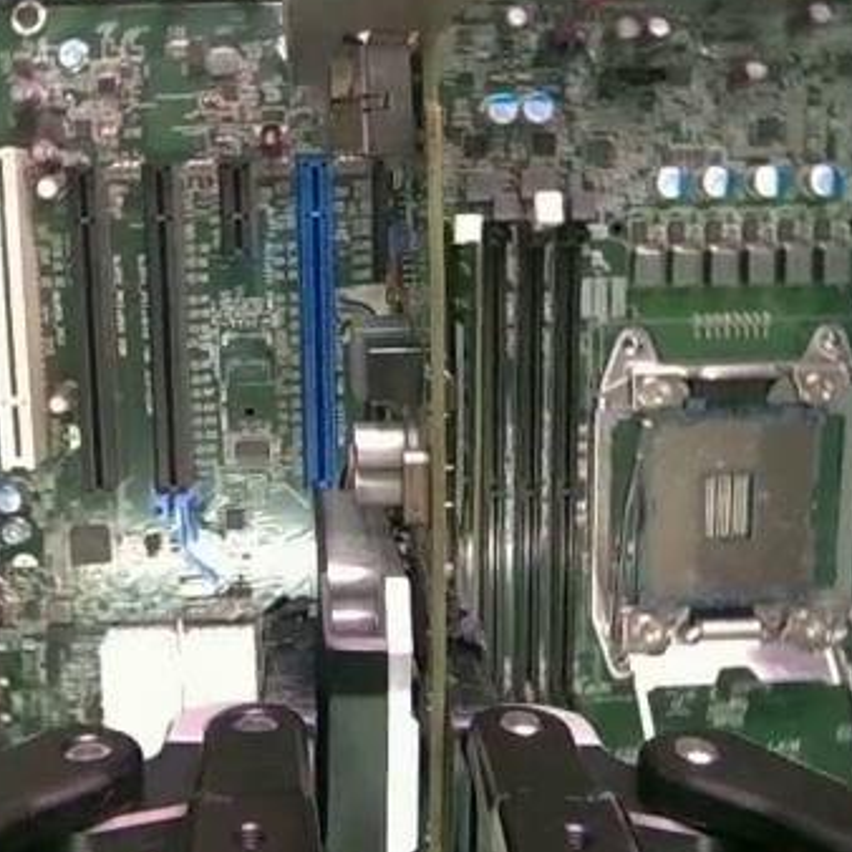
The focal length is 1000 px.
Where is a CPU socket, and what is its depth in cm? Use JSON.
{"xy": [727, 505], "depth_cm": 28.2}
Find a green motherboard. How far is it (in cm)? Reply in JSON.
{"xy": [197, 104], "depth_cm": 26.8}
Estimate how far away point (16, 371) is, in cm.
26.4
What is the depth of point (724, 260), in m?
0.267
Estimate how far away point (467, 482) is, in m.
0.280
